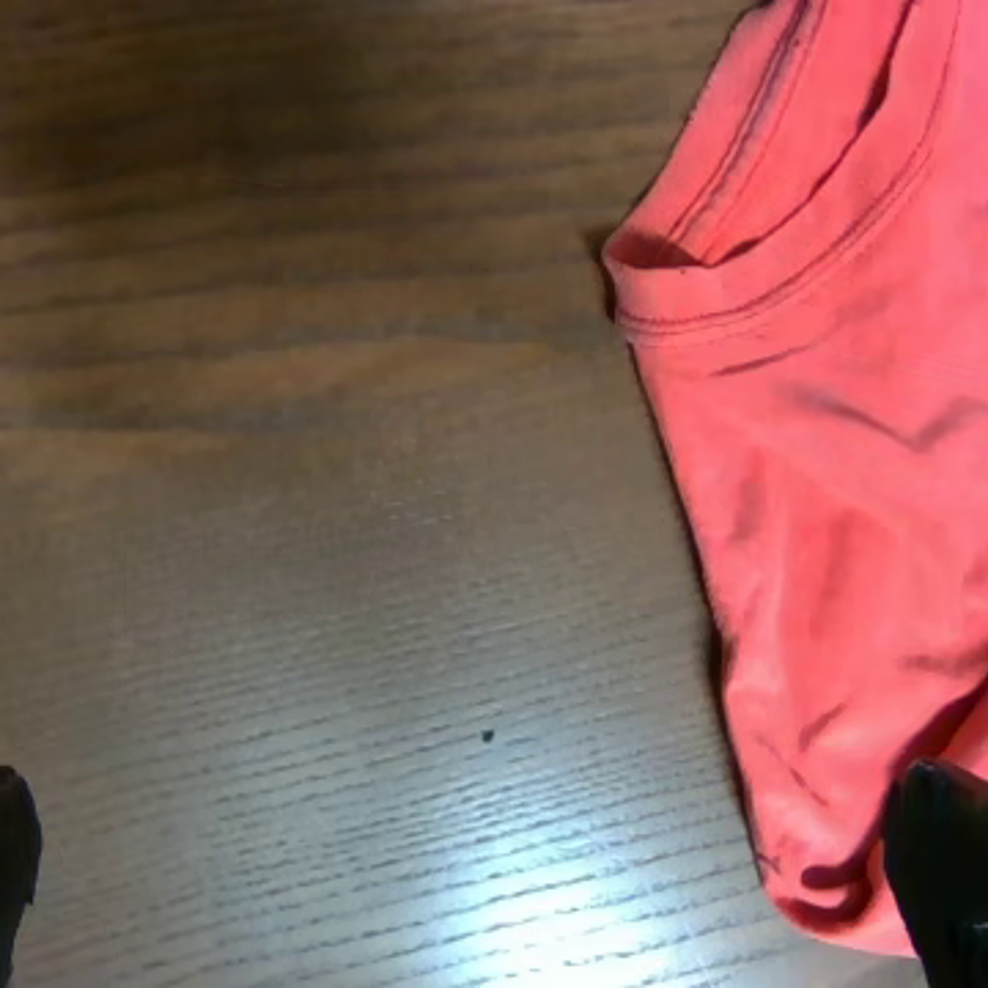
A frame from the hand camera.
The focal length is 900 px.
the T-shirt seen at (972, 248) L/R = right
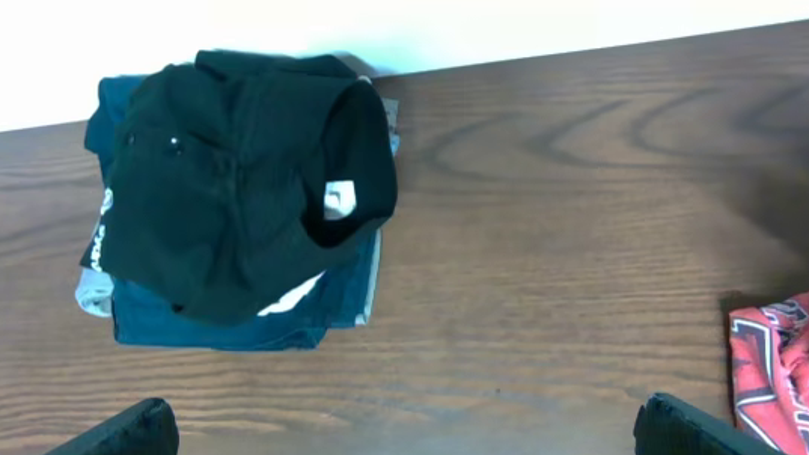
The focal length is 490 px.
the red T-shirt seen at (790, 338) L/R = right
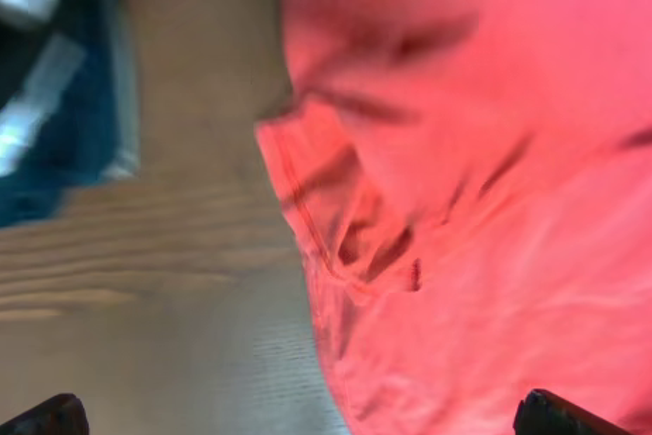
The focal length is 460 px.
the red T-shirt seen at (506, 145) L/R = right
